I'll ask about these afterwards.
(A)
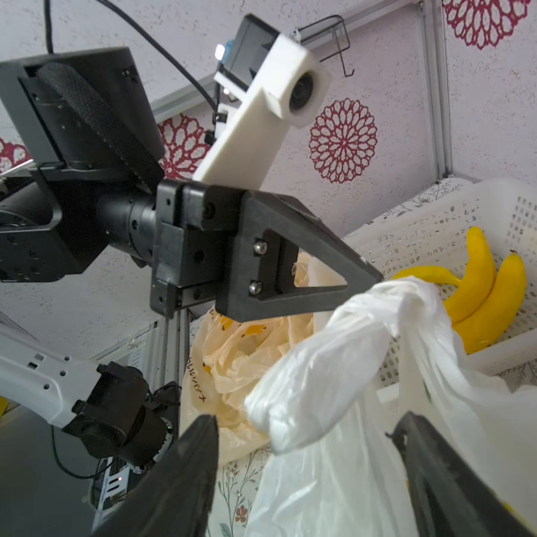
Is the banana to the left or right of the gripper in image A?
right
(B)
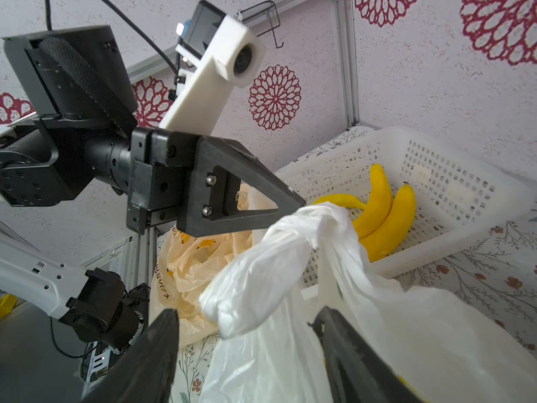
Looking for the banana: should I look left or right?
right
